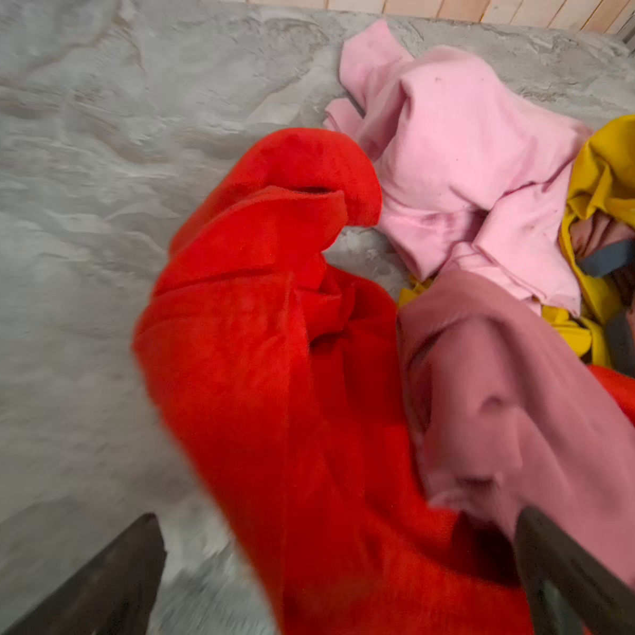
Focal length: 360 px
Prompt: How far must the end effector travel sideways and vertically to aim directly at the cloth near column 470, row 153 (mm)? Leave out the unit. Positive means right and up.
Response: (77, 79)

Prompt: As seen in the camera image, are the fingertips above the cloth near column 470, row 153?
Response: no

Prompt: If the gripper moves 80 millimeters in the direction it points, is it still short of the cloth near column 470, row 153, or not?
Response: yes

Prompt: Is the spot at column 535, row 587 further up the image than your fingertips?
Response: no

